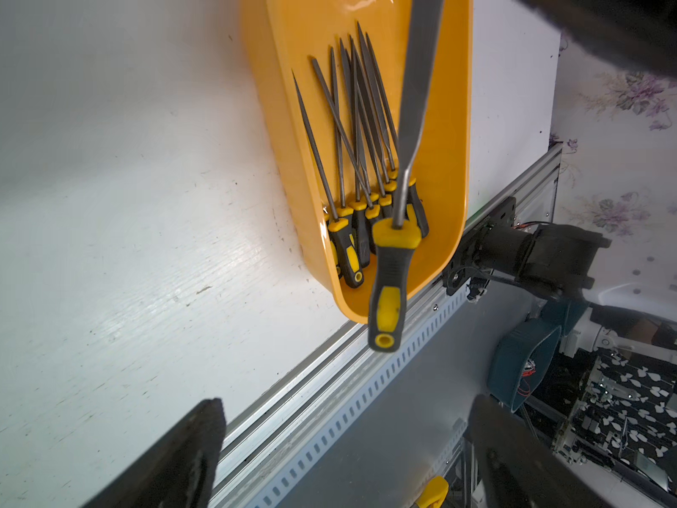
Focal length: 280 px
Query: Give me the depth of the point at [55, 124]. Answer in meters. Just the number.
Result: 0.142
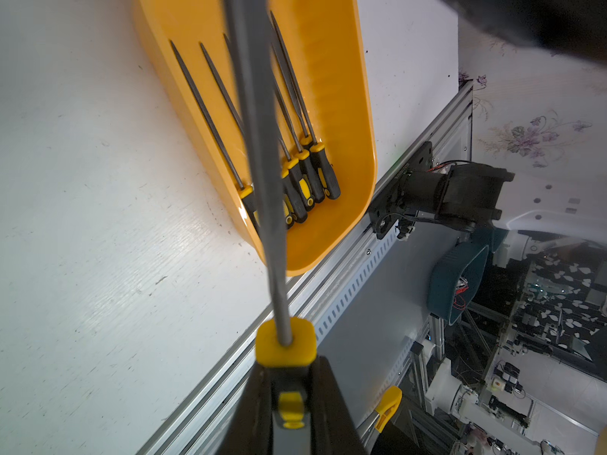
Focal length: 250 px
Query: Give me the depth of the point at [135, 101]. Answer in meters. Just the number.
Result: 0.175
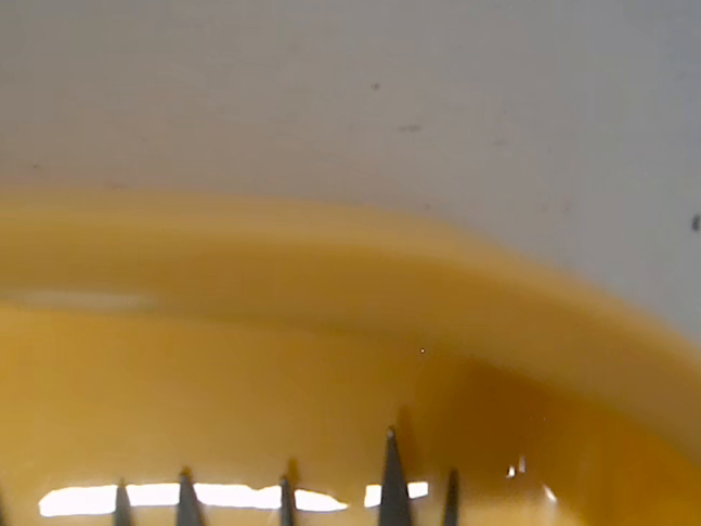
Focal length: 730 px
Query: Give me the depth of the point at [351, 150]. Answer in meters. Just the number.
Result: 0.107
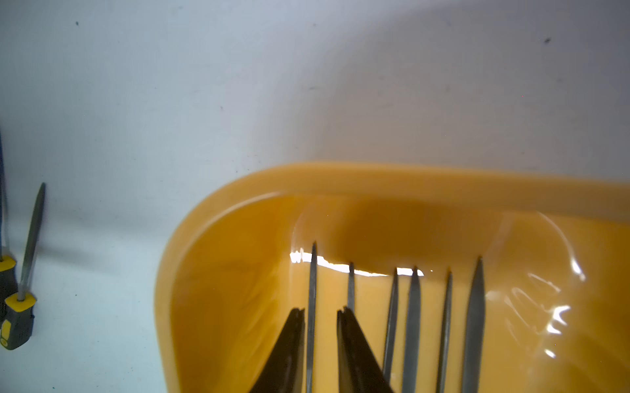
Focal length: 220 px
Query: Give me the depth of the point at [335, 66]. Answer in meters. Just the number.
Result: 0.096
